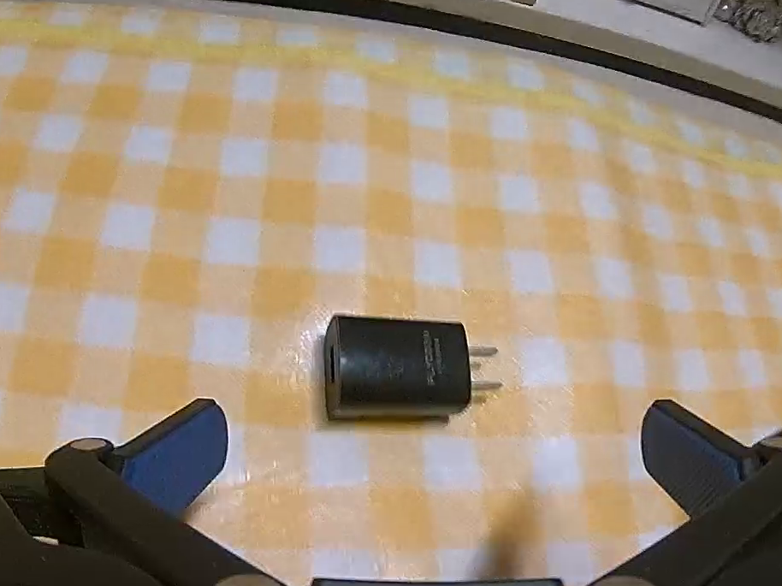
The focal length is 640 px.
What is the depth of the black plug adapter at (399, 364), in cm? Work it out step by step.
True size ~ 3.3 cm
Edges: (399, 318), (399, 421)
Size in pixels = 421 - 318 = 103 px
Depth = focal length * true size / size in pixels = 640 * 3.3 / 103 = 20.5 cm
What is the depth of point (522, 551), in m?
0.192
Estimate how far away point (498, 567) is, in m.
0.187
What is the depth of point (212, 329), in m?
0.202
